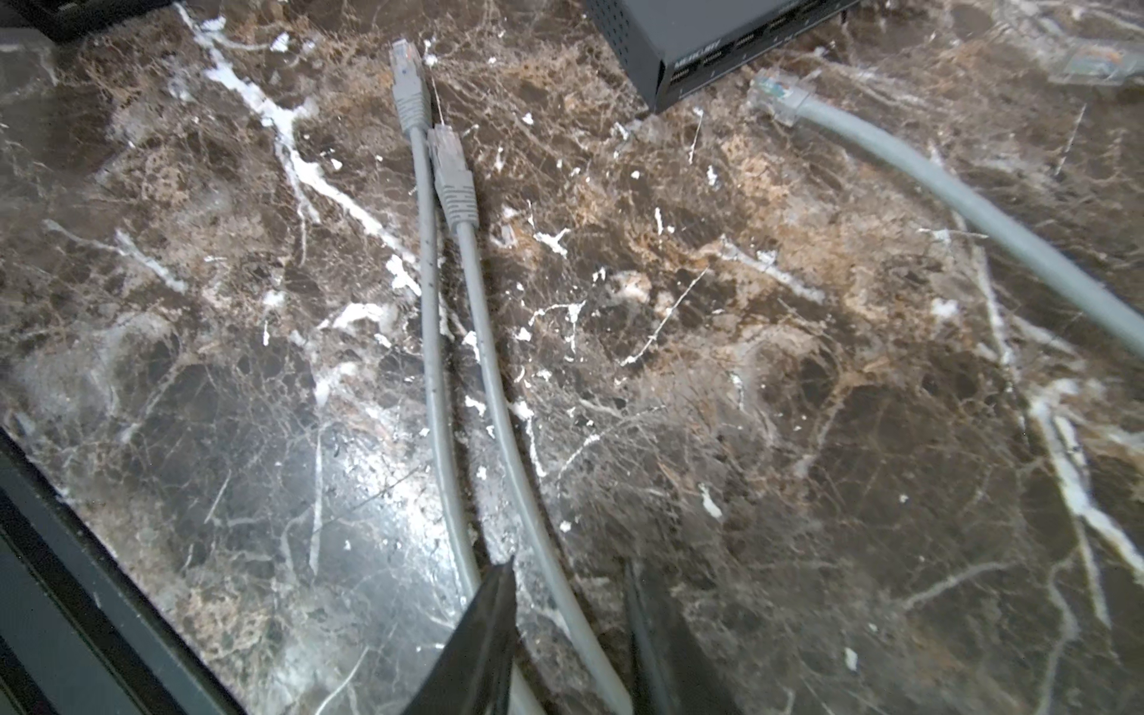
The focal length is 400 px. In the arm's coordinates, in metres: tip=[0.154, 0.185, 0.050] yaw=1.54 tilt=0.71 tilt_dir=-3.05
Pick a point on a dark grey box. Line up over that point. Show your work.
Dark grey box: at (677, 43)
Where the gripper would land: (579, 545)
Gap right in the image ≈ 0.037 m
Gap up in the image ≈ 0.159 m
Image right, in the arm's axes = (cos(yaw), sin(yaw)) = (cos(1.54), sin(1.54)) = (0.031, 1.000)
Image up, in the arm's axes = (-sin(yaw), cos(yaw)) = (-1.000, 0.031)
Move = gap right × image right + gap up × image up = 0.037 × (0.031, 1.000) + 0.159 × (-1.000, 0.031) = (-0.158, 0.042) m
Goal = tip + move = (0.154, 0.185) + (-0.158, 0.042) = (-0.004, 0.227) m
Length of the move = √((-0.158)² + 0.042²) = 0.163 m
Lined up to begin with (within 0.02 m)? 0.163 ≥ 0.02, so no
